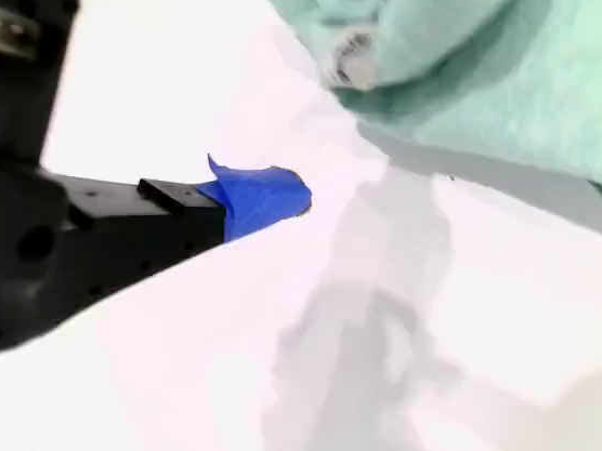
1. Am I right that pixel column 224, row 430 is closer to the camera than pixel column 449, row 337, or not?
no
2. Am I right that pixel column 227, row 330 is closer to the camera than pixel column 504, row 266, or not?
no
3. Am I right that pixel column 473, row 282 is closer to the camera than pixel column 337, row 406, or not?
yes
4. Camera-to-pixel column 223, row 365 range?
about 18 centimeters
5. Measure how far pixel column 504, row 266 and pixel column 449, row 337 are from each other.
about 3 centimeters
